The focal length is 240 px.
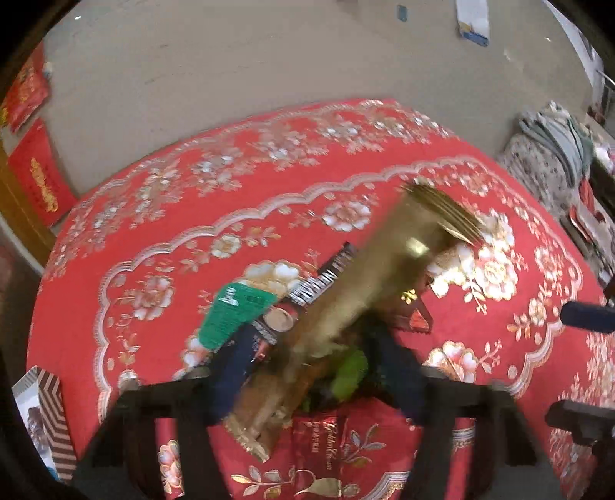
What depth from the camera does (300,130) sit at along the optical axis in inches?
13.78

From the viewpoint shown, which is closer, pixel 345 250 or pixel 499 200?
pixel 345 250

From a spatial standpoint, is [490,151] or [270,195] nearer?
[270,195]

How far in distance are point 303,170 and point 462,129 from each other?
2.483 feet

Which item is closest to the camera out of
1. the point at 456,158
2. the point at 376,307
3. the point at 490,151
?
the point at 376,307

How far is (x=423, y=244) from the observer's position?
0.086 metres

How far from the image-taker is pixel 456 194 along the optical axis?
0.796 ft

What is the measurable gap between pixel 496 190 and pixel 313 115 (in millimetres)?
350

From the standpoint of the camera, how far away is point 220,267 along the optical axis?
0.632 ft

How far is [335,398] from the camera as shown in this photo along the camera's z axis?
0.115 meters

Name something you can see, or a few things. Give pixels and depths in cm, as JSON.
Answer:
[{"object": "long gold packet", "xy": [369, 292], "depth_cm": 9.1}, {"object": "bright green wrapper", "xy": [350, 369], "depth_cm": 11.4}, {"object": "green packet", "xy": [235, 312], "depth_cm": 15.0}]

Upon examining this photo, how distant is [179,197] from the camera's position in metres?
0.260

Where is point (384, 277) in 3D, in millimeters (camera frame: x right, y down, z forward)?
(28, 5, 90)

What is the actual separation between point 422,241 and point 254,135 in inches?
14.31

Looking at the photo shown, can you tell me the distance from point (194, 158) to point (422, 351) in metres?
0.398

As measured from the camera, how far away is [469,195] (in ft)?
0.790

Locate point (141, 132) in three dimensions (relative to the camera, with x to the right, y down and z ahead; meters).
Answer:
(-0.351, -0.271, 0.328)

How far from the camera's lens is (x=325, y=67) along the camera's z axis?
1.240 ft
